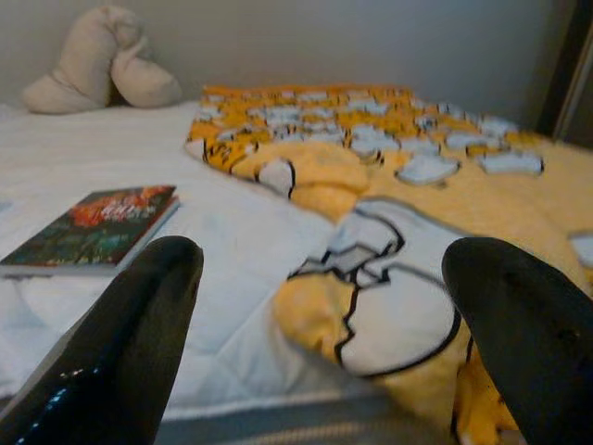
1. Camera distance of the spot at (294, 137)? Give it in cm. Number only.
82.5
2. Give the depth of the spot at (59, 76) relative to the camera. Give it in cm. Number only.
119.0
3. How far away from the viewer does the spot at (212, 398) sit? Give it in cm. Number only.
31.8
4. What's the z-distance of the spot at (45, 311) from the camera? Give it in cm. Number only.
35.0
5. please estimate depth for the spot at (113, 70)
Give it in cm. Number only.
121.9
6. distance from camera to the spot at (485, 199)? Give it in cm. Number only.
41.7
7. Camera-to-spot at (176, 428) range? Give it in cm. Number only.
31.1
